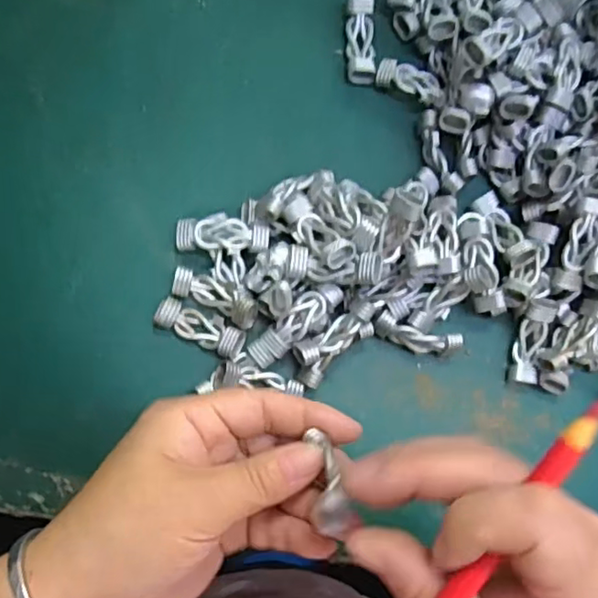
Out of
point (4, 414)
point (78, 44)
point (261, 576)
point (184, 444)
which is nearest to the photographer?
point (184, 444)

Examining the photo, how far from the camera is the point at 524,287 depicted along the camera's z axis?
1.040 feet

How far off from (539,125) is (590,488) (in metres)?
0.196

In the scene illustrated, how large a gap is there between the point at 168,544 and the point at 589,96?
30.7cm

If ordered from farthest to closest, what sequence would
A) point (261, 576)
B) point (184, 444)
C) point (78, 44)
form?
point (261, 576), point (78, 44), point (184, 444)

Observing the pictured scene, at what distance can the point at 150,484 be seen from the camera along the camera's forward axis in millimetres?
210

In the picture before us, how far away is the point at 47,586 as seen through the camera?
203mm

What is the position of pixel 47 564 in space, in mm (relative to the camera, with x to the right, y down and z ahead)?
(-89, 94, 206)

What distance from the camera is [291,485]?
231 mm

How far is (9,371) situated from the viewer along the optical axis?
302 mm

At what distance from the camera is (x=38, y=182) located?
31.8 centimetres

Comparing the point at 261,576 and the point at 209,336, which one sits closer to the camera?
the point at 209,336

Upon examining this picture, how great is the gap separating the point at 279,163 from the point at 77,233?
11.1 centimetres

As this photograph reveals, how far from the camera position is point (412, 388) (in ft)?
1.048

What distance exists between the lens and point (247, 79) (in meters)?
0.341

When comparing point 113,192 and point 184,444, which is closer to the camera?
point 184,444

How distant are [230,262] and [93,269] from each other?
2.80 inches

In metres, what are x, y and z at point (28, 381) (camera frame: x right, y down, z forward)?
(-0.136, 0.042, 0.302)

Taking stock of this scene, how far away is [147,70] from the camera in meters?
0.333

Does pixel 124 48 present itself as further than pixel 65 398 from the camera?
Yes

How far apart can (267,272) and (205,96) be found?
0.342 feet

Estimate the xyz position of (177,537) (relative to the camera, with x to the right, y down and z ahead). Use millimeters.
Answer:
(-42, 83, 204)

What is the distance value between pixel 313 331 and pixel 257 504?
0.353ft
